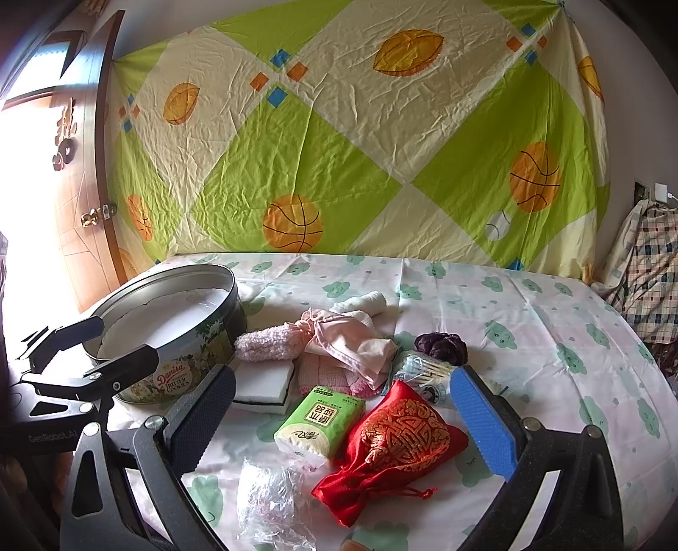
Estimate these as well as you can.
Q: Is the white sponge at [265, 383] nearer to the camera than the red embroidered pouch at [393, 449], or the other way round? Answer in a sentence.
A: Weighing the red embroidered pouch at [393, 449] against the white sponge at [265, 383] for camera distance, the nearer is the red embroidered pouch.
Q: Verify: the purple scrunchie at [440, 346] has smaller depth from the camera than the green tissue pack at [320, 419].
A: no
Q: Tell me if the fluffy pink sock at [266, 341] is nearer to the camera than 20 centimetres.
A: no
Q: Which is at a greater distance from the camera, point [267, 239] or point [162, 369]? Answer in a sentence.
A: Checking point [267, 239] against point [162, 369], the farther from the camera turns out to be point [267, 239].
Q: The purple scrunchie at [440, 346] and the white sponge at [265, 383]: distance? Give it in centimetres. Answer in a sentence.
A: The real-world distance between the purple scrunchie at [440, 346] and the white sponge at [265, 383] is approximately 17.8 centimetres.
